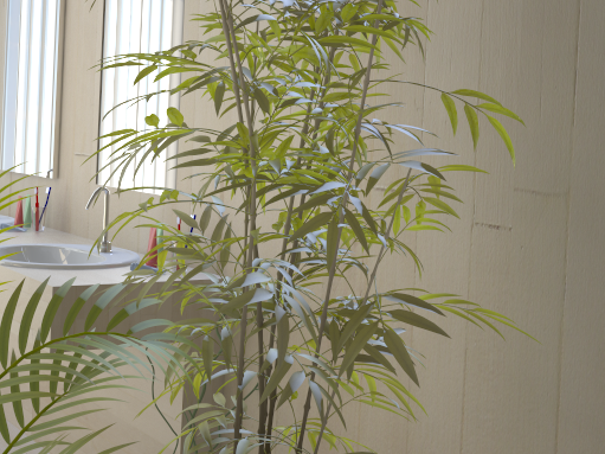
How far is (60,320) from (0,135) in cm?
224

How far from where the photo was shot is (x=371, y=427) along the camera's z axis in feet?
8.30

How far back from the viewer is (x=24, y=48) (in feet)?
14.7

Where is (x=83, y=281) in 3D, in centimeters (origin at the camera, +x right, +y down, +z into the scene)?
(-60, 15, 290)

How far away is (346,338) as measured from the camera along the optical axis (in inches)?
64.7

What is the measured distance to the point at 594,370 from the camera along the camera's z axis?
1.96 meters

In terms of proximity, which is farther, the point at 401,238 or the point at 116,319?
the point at 401,238

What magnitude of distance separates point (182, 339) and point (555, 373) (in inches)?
29.3

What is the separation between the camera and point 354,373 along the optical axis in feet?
6.82

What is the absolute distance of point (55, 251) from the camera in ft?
11.8

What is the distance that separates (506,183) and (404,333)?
0.47 metres

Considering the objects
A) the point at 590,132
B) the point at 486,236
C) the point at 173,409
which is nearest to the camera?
the point at 590,132

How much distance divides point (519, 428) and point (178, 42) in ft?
5.89

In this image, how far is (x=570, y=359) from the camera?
2.00 meters

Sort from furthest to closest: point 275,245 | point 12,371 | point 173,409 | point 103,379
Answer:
point 173,409 > point 275,245 > point 103,379 > point 12,371

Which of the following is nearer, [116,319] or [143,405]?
[116,319]

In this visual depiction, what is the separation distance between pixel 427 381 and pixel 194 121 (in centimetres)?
128

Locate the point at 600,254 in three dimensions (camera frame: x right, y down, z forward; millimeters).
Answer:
(554, 50, 1938)

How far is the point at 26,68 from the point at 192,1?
4.78 feet

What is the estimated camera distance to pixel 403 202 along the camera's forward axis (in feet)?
6.43

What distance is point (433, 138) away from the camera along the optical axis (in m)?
2.32

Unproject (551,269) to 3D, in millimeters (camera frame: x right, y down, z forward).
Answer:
(485, 83, 2040)
